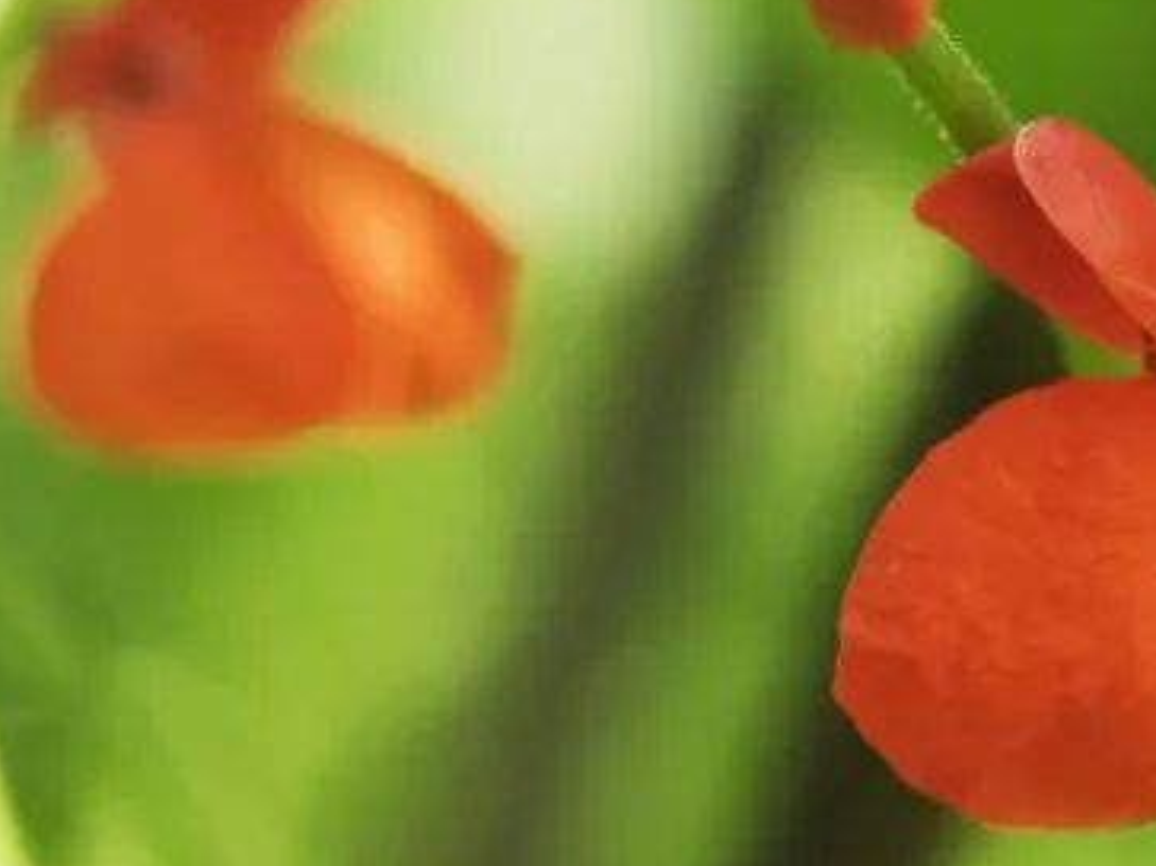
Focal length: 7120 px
- the curled petal at (256, 291) depth: 0.342 m
- measured depth of the spot at pixel (275, 237): 0.342 m
- farther from lens, the spot at pixel (1093, 717) or the spot at pixel (192, 87): the spot at pixel (192, 87)
- estimated depth of the spot at pixel (966, 670): 0.263 m
- the curled petal at (256, 291) → the spot at pixel (192, 87) length: 0.014 m
